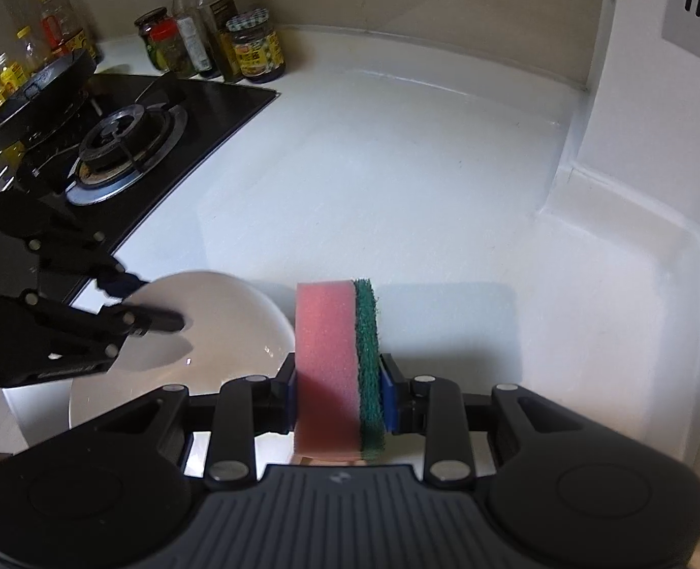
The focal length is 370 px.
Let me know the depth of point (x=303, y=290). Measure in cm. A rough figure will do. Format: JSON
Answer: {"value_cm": 14}
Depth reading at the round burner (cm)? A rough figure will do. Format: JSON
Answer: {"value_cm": 37}
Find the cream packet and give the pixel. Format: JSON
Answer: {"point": null}
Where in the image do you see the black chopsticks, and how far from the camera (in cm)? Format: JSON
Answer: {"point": null, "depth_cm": null}
